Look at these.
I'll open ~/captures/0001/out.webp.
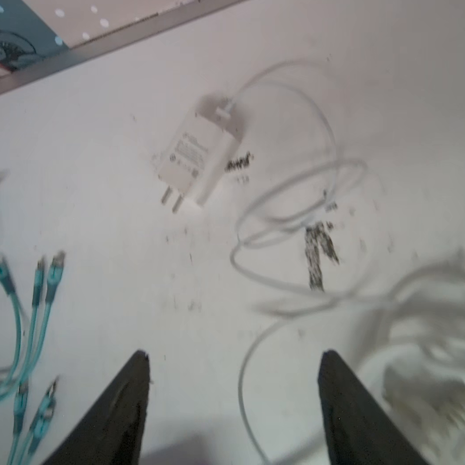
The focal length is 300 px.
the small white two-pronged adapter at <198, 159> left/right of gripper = Left.
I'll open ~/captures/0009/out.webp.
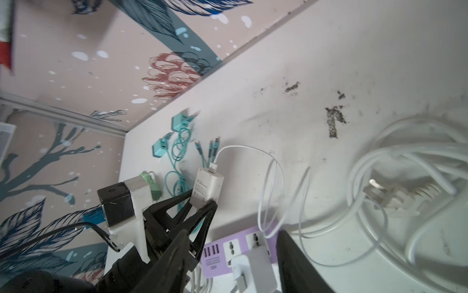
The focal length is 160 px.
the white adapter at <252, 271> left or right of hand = Right.
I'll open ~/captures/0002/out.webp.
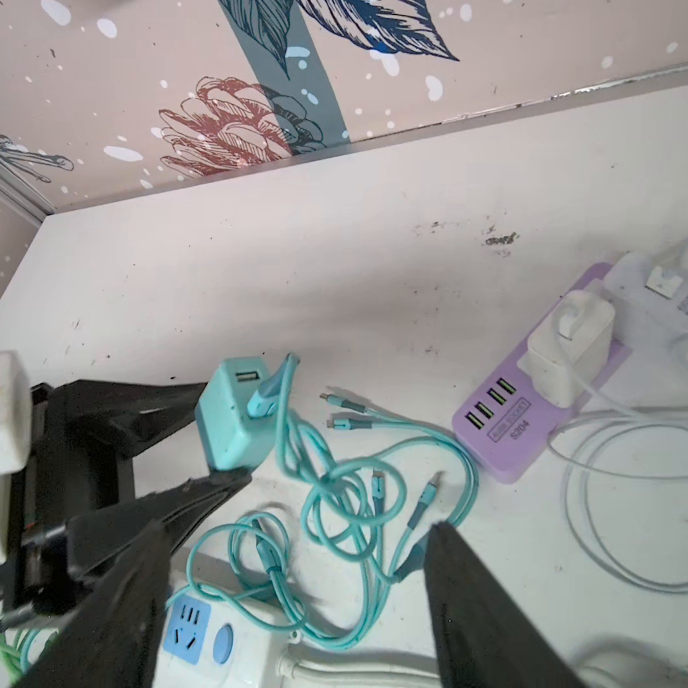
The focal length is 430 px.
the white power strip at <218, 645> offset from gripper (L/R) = Left 2.1 in.
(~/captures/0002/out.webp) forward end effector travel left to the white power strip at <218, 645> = 4.0 in.
